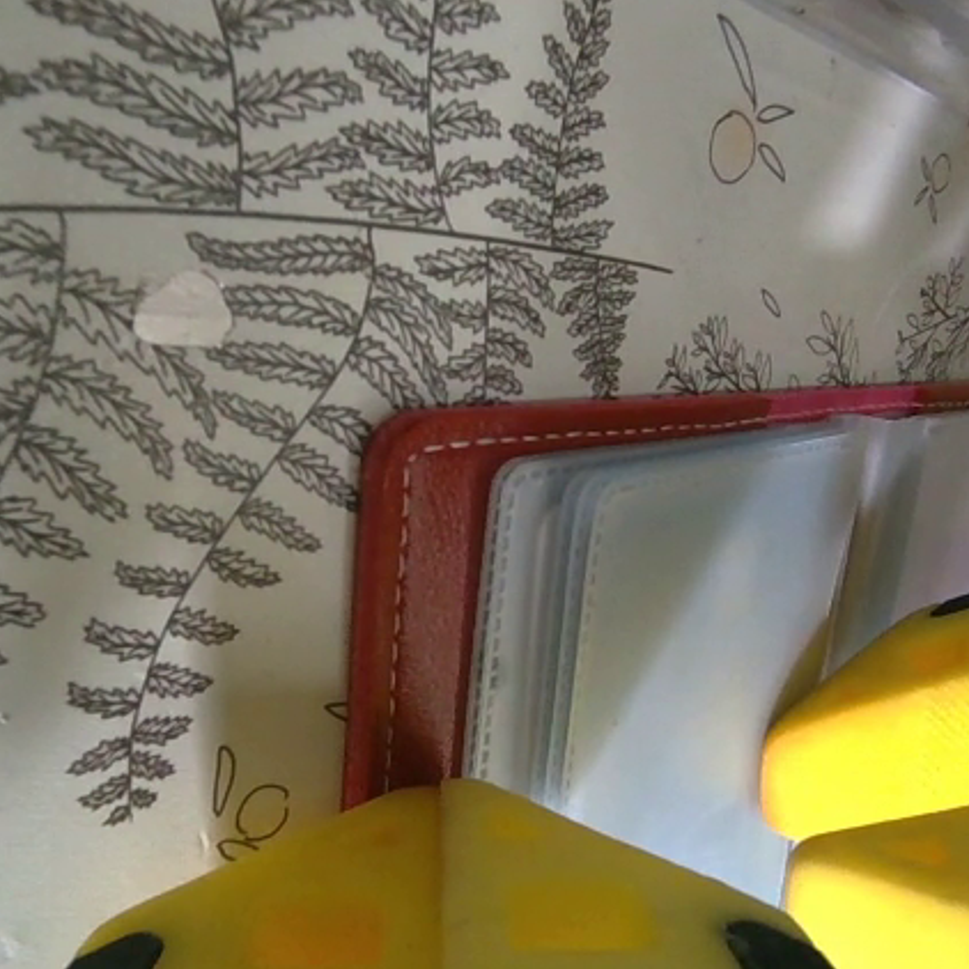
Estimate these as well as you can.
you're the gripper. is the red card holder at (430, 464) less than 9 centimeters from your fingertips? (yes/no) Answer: yes
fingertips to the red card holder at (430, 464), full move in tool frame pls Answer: left: 0.1 centimeters, up: 3.9 centimeters, forward: 0.5 centimeters
